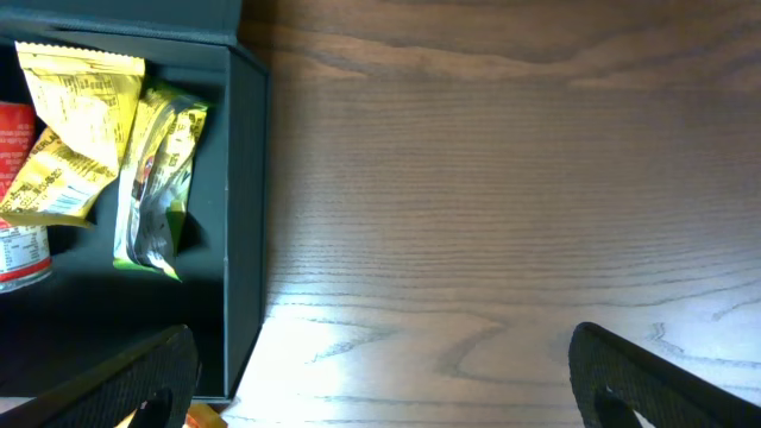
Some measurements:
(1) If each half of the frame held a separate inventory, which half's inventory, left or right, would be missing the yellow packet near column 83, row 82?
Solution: right
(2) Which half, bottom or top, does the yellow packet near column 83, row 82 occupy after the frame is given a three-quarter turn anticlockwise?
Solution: top
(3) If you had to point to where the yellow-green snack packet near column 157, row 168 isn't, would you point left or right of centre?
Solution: right
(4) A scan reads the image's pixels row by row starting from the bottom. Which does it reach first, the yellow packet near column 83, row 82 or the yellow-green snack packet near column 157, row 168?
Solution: the yellow-green snack packet
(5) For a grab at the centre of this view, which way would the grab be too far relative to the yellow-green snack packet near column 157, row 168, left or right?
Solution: right
